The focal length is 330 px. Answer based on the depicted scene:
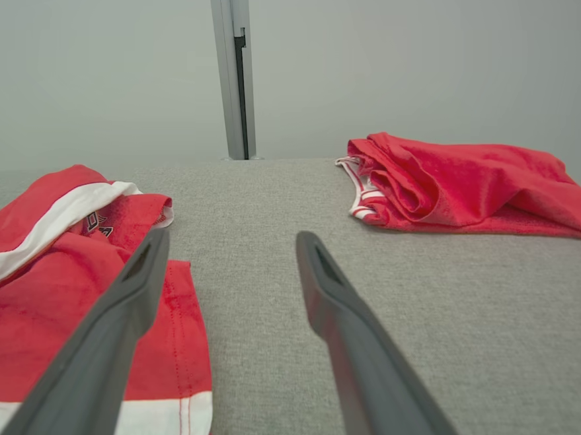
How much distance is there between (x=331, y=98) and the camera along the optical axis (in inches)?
26.72

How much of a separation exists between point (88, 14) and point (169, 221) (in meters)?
0.57

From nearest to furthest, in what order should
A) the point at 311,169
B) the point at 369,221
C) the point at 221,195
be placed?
the point at 369,221 → the point at 221,195 → the point at 311,169

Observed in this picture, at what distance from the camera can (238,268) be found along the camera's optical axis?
245 millimetres

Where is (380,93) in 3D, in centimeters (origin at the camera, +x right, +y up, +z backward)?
(17.3, 24.6, -67.5)

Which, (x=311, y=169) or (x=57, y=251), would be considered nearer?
(x=57, y=251)

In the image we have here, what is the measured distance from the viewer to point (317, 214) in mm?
312

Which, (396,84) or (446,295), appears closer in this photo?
(446,295)

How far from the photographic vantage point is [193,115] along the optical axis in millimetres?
688

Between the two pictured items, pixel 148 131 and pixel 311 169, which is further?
pixel 148 131

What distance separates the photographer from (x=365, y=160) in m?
0.35

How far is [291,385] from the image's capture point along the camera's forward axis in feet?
0.58

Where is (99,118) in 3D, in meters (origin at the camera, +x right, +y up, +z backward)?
(-0.438, 0.231, -0.687)

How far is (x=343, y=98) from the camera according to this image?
2.228ft

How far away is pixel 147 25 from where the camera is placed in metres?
0.59

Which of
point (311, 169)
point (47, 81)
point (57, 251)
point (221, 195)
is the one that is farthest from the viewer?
point (47, 81)

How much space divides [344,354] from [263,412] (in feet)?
0.39

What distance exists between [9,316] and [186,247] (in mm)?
132

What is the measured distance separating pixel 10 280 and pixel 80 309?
0.183ft

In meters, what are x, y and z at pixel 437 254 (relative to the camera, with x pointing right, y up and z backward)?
(0.111, -0.028, -0.268)

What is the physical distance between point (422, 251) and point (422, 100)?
20.13 inches

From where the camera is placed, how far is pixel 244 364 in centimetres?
18.4

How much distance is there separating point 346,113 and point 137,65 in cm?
44.3
